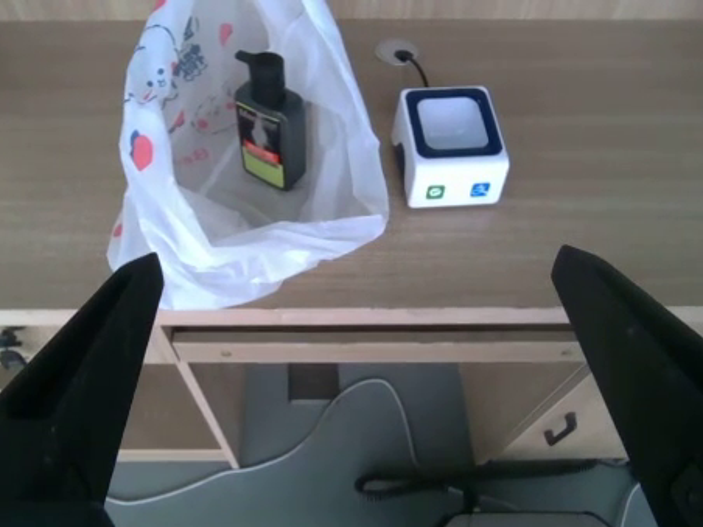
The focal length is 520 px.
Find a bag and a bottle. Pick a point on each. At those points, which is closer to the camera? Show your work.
Bag: at (212, 251), depth ~ 37.6 cm
Bottle: at (268, 103), depth ~ 47.0 cm
Compare the depths: 37.6 < 47.0
Closer to the camera: bag
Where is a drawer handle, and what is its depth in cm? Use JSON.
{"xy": [554, 437], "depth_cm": 81.3}
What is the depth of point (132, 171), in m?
0.397
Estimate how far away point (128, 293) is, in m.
0.109
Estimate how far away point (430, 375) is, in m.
1.206
